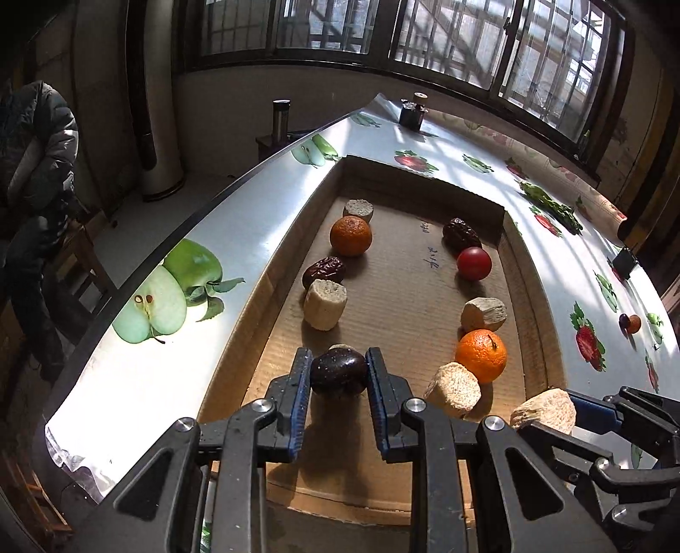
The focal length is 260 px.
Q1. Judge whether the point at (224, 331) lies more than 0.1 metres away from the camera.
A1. Yes

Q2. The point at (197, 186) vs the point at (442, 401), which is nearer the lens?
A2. The point at (442, 401)

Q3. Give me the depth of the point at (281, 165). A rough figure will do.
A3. 0.26 metres

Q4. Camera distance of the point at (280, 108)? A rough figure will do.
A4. 0.88 metres

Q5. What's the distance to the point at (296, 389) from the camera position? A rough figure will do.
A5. 0.09 metres

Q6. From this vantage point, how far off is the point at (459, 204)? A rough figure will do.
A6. 0.27 metres

